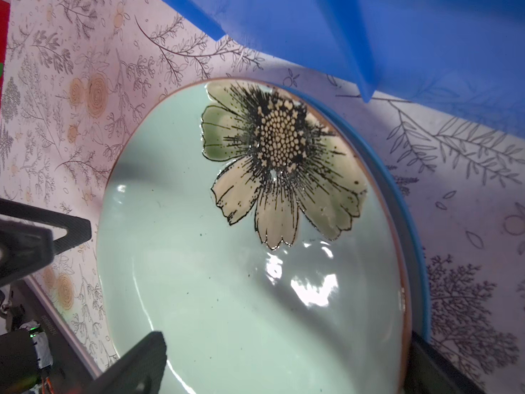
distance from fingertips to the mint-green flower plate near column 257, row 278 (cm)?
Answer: 4.5 centimetres
